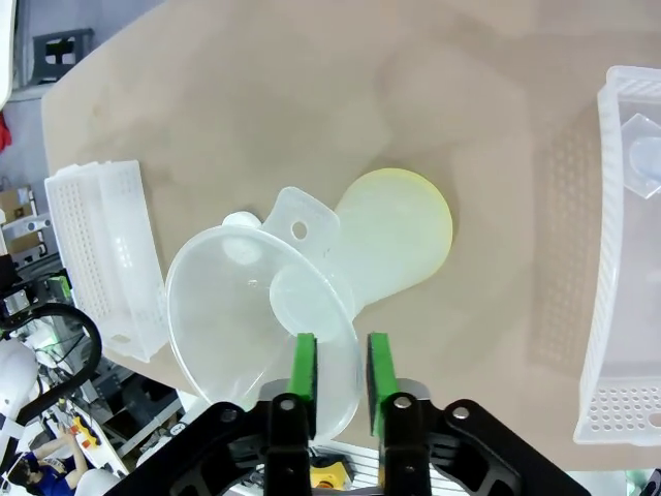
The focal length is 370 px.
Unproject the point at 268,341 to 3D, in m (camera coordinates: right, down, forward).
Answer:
(-0.033, 0.045, 0.187)

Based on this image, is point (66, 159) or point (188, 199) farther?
point (66, 159)

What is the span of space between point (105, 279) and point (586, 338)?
2.306 feet

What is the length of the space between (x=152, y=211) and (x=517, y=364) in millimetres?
484

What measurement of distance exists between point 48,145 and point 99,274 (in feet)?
1.001

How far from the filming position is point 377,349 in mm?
134

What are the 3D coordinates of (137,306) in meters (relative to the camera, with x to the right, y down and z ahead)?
(-0.268, 0.072, 0.468)

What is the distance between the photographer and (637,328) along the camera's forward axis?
0.254 metres

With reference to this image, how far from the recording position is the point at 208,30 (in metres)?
0.348

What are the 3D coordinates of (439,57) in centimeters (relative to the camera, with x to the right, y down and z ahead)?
(8.7, -16.0, 26.8)

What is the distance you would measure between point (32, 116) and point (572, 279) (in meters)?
3.516

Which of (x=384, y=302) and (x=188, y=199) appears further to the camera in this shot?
(x=188, y=199)

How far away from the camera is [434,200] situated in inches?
11.32

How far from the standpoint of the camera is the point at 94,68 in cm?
45.1

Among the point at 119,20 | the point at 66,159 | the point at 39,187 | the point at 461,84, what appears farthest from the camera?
the point at 39,187

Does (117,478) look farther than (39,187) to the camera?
No

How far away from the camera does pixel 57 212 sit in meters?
0.501

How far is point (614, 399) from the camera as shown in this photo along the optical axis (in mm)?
258

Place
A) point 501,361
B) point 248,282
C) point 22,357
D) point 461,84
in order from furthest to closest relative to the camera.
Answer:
point 22,357 > point 501,361 > point 461,84 > point 248,282

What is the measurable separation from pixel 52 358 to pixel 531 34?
188.4 centimetres

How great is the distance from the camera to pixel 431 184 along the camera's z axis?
299mm

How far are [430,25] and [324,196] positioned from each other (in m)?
0.185

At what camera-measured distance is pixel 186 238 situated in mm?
461
